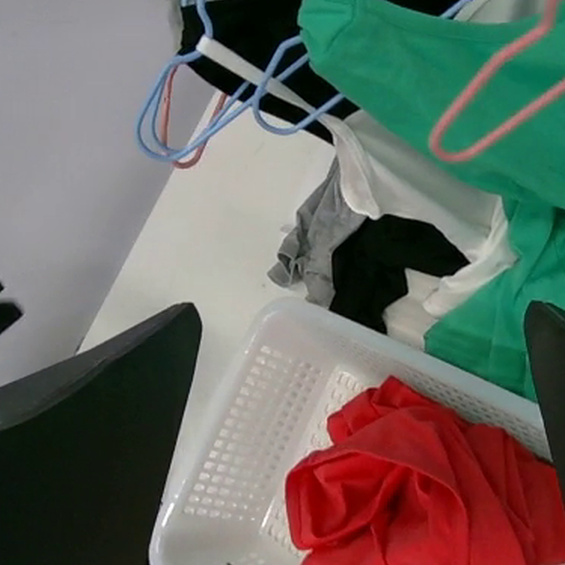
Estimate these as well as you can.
Would swinging the camera right bring the garment near (425, 506) closer to the middle of the image? Format: JSON
Answer:
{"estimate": "yes"}
Swinging the camera right or left would put the garment near (425, 506) closer to the centre of view. Which is it? Format: JSON
Answer:
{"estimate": "right"}
